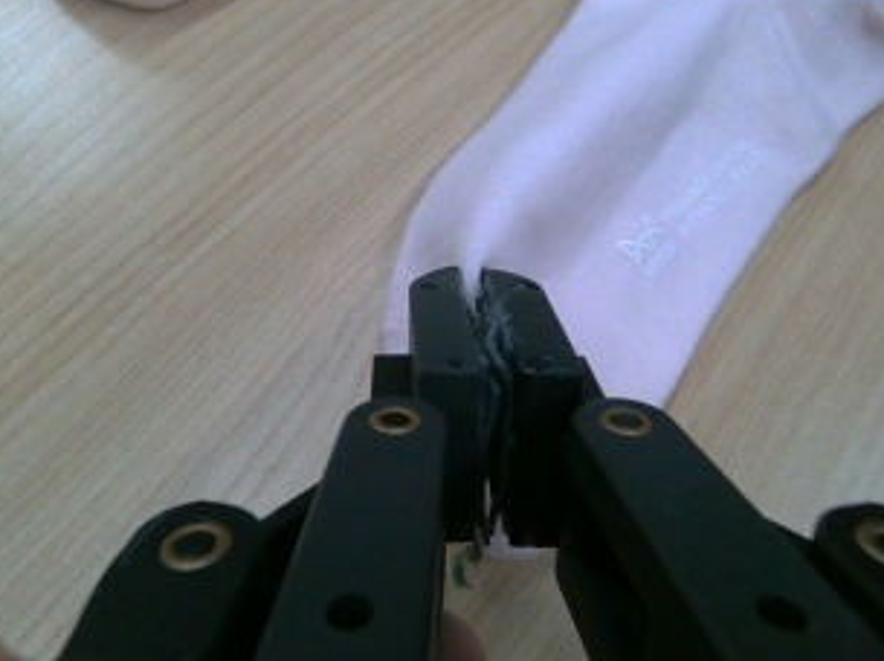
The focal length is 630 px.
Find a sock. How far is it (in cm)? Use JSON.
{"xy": [618, 186], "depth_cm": 13.1}
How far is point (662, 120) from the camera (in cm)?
13.7
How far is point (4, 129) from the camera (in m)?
0.149
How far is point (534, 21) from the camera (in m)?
0.169
